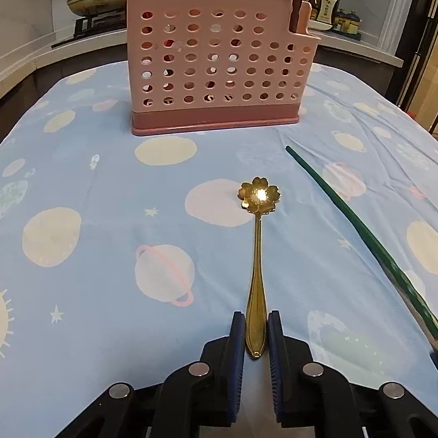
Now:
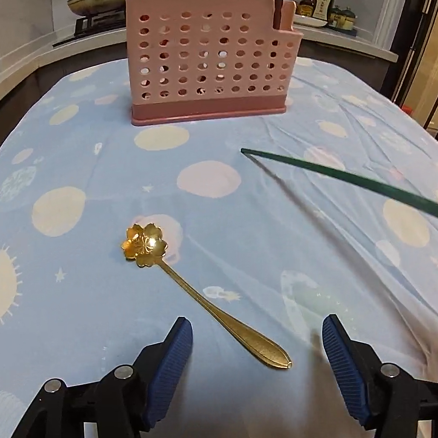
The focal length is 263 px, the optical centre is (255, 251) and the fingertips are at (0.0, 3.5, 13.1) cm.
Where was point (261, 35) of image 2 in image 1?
[276, 38]
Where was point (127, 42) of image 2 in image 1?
[128, 43]
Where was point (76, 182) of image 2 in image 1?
[71, 201]
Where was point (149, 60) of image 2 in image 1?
[152, 62]
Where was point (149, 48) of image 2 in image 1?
[152, 49]
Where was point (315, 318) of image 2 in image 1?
[344, 364]
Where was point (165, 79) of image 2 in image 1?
[170, 84]
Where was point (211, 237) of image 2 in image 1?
[228, 274]
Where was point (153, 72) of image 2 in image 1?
[156, 76]
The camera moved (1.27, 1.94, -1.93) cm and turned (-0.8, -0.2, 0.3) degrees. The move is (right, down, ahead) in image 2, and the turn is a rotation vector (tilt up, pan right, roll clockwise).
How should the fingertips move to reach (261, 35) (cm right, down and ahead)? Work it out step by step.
Same point in image 1: (276, 38)
Lens distortion: too large to triangulate
Depth by eye ≈ 19.6 cm
Right of the camera ≈ 0.5 cm
Down from the camera ≈ -21.5 cm
From the fingertips = (right, down, depth) - fingertips = (0.5, -21.5, 19.6) - (0.0, 3.5, 13.1) = (0.5, -25.0, 6.5) cm
If I closed now, would that point be between the fingertips? no
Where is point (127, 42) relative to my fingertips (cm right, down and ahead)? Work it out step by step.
Same point in image 1: (128, 43)
Lens distortion: too large to triangulate
Depth by eye ≈ 16.4 cm
Right of the camera ≈ -11.9 cm
Down from the camera ≈ -19.4 cm
From the fingertips = (right, down, depth) - fingertips = (-11.9, -19.4, 16.4) - (0.0, 3.5, 13.1) = (-11.9, -22.9, 3.3) cm
If I closed now, would that point be between the fingertips? no
